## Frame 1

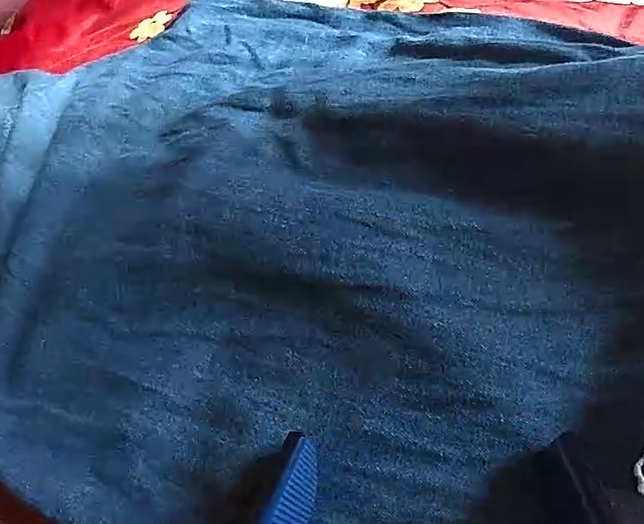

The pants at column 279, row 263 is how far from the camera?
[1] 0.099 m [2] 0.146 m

[2] 0.146 m

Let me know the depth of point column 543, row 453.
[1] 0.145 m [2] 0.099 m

[2] 0.099 m

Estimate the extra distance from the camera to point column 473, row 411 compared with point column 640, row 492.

0.022 m

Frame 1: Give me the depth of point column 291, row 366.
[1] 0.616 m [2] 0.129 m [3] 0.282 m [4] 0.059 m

[2] 0.129 m

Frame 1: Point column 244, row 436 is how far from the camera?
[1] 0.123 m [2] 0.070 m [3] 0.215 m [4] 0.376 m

[1] 0.123 m

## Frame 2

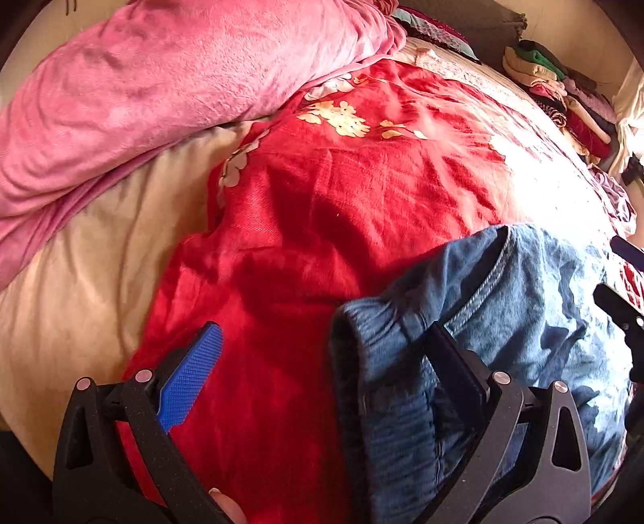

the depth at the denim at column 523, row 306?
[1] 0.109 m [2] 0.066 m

[1] 0.109 m

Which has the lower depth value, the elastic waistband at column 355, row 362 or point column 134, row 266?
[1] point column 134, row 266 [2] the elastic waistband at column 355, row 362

[2] the elastic waistband at column 355, row 362

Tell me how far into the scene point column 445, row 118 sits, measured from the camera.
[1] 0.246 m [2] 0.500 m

[1] 0.246 m

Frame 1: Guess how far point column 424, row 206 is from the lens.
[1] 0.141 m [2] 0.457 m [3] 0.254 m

[1] 0.141 m

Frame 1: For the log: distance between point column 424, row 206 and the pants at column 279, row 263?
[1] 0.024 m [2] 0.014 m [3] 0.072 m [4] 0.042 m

[4] 0.042 m

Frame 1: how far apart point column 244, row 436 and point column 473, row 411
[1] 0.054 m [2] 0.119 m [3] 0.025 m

[1] 0.054 m

